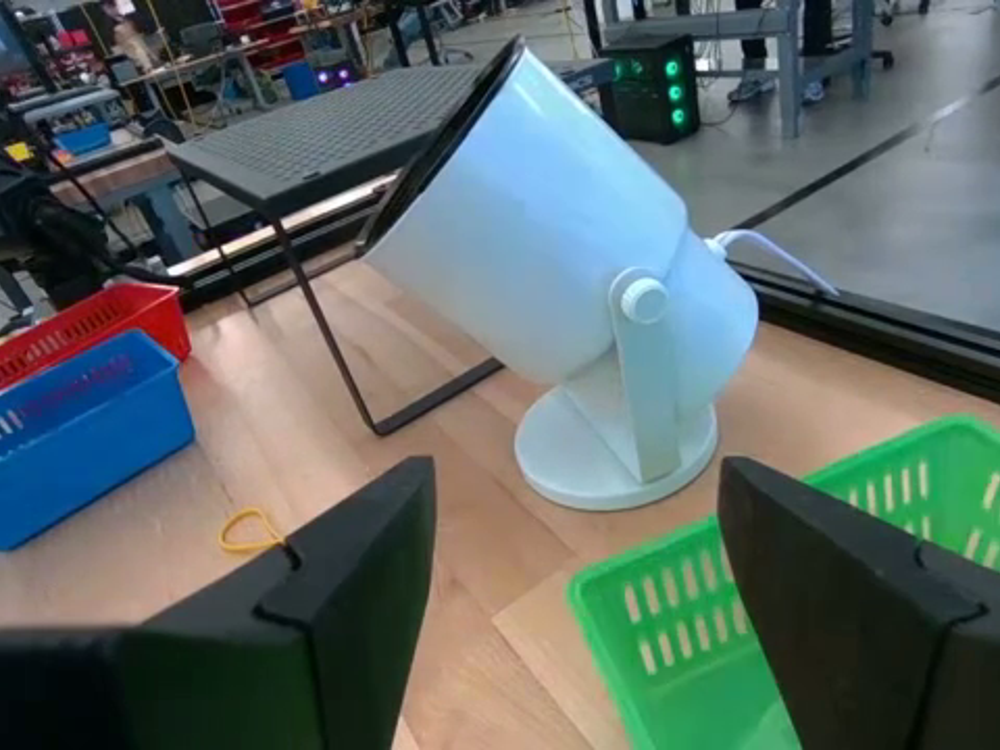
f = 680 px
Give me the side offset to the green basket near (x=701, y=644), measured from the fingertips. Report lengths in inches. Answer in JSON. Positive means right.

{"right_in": 2.0}

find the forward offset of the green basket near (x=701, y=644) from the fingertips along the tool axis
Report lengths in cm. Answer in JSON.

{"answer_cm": 9.1}

